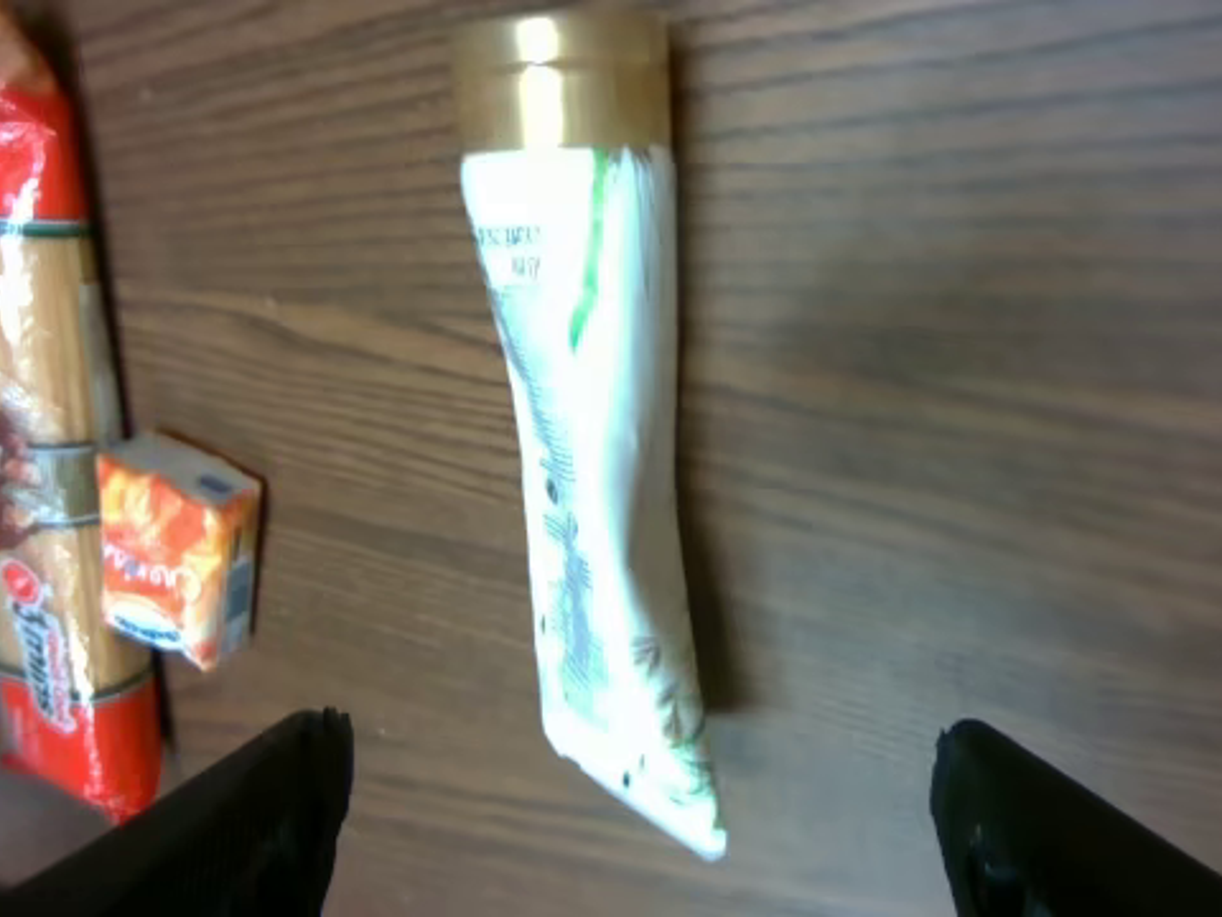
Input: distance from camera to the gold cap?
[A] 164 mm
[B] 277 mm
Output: A
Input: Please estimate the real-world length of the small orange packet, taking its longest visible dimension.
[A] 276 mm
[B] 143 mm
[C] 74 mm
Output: C
